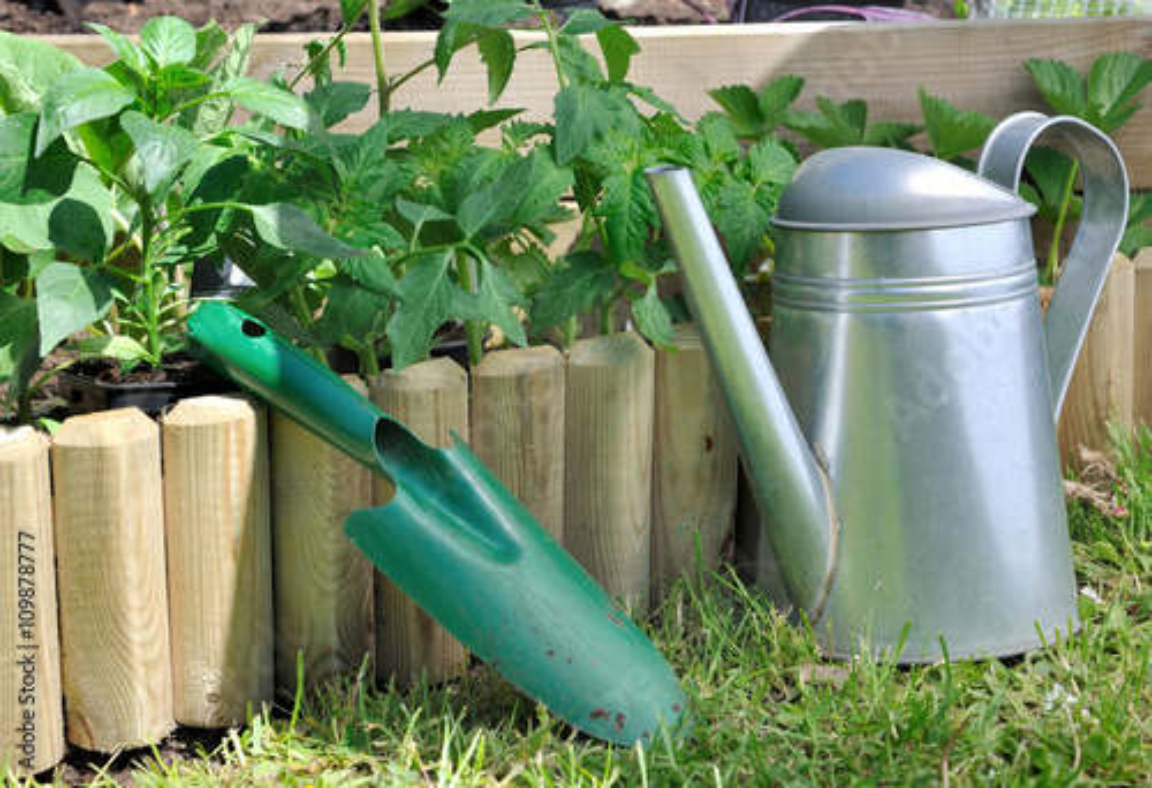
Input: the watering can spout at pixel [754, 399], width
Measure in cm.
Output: 2.7 centimeters
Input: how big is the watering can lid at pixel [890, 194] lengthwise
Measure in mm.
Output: 123 millimeters
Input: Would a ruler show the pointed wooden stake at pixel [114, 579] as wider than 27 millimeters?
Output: yep
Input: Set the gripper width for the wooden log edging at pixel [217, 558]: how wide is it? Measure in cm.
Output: 4.8 centimeters
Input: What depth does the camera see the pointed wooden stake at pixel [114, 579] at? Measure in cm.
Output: 93.8 centimeters
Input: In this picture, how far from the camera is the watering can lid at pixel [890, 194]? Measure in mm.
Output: 1000 millimeters
